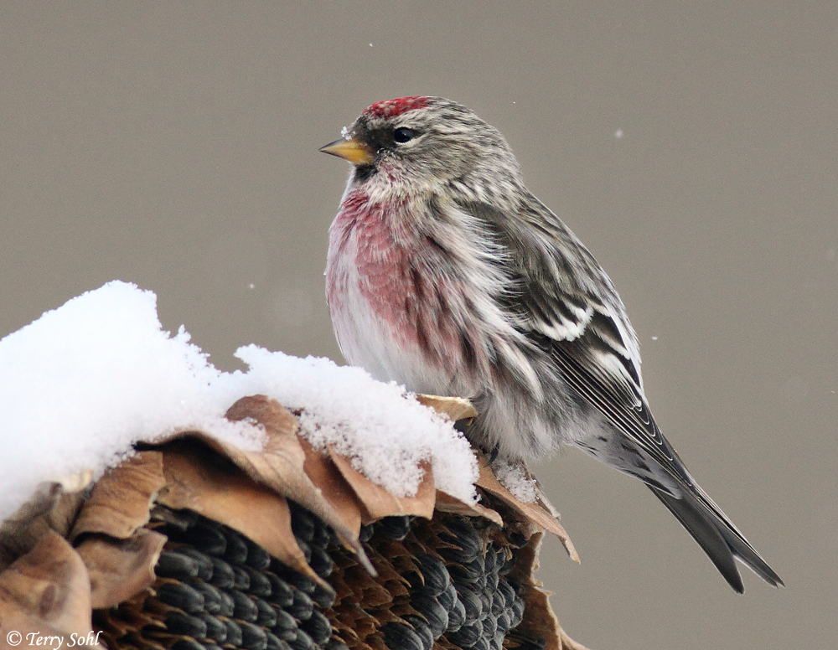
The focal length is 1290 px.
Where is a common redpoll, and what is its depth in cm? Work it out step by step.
Location: (495, 305)
Endpoints: (344, 131), (743, 590)
Span in pixels = √((743 - 344)² + (590 - 131)²) = 608 px
Physical span ≈ 12.7 cm
Depth = focal length · physical span / span in pixels = 1290 · 12.7 / 608 = 26.9 cm
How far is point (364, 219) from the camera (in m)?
0.27
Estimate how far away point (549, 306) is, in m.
0.27
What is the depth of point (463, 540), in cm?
17.6
